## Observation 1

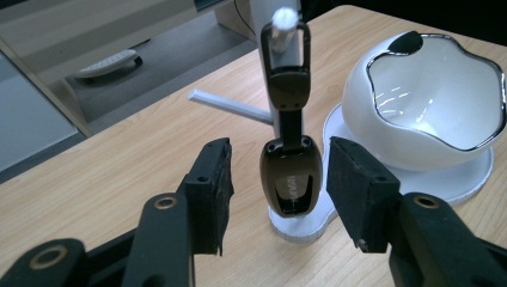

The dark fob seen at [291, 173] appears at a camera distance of 16.3 cm.
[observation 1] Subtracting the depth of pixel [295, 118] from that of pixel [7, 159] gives 110.9 cm.
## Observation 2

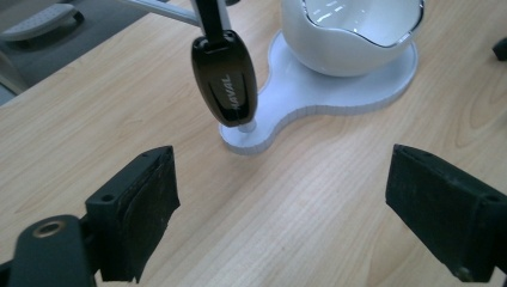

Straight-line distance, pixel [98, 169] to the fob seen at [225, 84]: 19.4 cm.
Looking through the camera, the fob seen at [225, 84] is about 18.0 cm away.
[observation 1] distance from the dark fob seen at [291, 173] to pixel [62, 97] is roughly 157.8 cm
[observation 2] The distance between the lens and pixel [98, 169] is 28.2 cm.
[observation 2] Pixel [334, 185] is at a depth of 23.7 cm.
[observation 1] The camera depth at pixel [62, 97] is 134.0 cm.
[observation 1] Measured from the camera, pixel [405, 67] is 27.0 cm away.
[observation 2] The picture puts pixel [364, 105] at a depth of 26.4 cm.
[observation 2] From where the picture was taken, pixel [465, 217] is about 6.6 cm away.
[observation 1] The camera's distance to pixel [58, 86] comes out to 141.9 cm.
